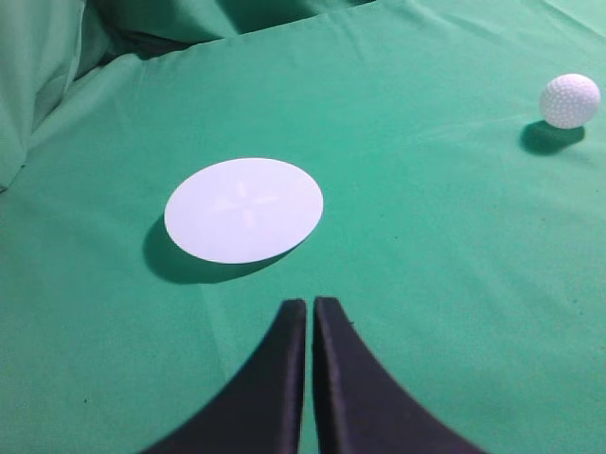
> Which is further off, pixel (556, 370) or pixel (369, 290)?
pixel (369, 290)
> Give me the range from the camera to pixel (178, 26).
approximately 615 millimeters
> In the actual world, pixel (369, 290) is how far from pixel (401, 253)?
approximately 35 millimeters
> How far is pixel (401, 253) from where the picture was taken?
approximately 293 millimeters
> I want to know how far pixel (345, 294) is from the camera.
approximately 276 millimeters
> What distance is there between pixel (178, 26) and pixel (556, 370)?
approximately 583 millimeters
